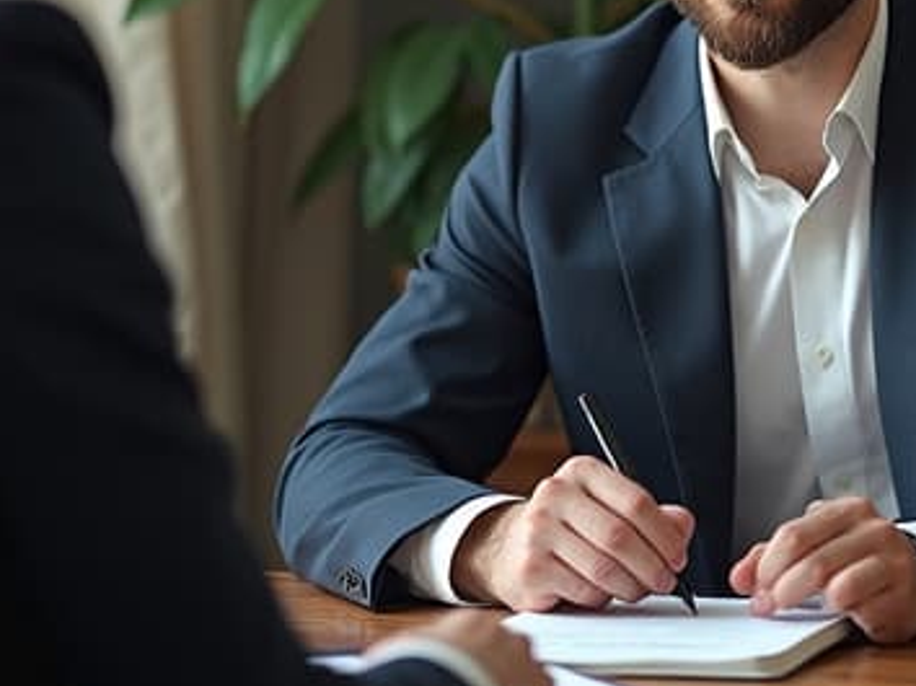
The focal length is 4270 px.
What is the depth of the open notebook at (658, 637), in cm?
200.5
